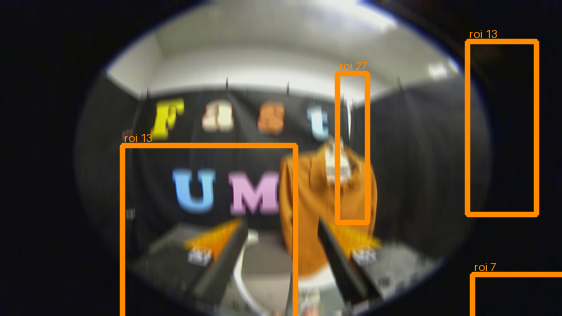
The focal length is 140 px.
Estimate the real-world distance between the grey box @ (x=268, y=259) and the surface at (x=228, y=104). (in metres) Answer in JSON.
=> {"estimate_m": 1.074}
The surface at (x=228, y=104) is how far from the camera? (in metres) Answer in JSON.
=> {"estimate_m": 0.904}
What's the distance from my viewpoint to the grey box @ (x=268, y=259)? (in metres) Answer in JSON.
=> {"estimate_m": 0.404}
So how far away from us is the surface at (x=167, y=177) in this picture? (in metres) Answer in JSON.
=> {"estimate_m": 0.752}
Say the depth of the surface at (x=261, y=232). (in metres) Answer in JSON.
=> {"estimate_m": 0.948}
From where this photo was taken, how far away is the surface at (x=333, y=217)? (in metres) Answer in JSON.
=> {"estimate_m": 0.472}
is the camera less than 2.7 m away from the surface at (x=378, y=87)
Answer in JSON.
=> {"estimate": true}
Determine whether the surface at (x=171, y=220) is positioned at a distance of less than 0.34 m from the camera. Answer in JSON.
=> {"estimate": false}
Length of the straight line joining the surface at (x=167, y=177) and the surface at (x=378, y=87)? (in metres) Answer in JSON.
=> {"estimate_m": 2.674}
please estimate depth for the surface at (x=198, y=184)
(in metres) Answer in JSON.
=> {"estimate_m": 0.834}
